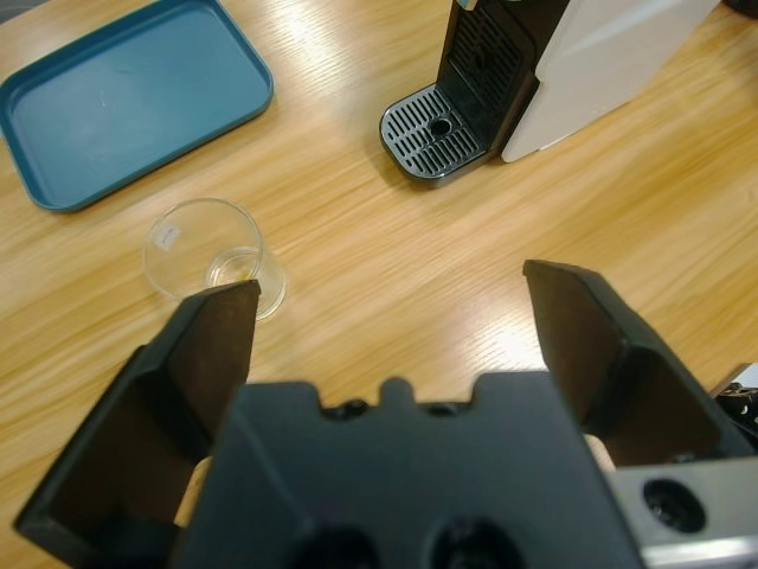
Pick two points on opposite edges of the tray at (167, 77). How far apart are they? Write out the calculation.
True span ~ 24.0 cm
Edges: (14, 158), (243, 37)
Span in the image = sqrt((243 - 14)**2 + (158 - 37)**2) = 259 px
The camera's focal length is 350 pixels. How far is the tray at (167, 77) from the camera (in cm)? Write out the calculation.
Distance from the camera = focal length * true span / span in the image = 350 * 24.0 / 259 = 32.4 cm
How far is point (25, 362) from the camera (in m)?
0.278
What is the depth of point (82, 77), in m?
0.332
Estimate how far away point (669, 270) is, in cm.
32.6
